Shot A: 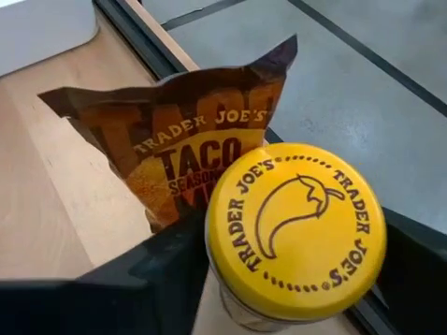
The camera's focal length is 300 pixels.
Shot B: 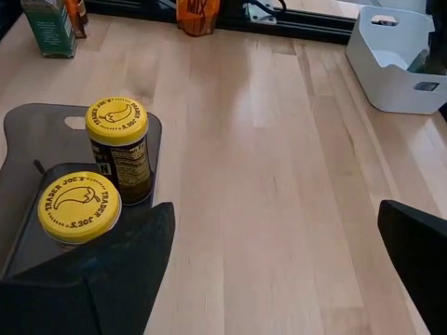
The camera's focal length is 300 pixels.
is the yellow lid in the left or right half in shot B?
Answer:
left
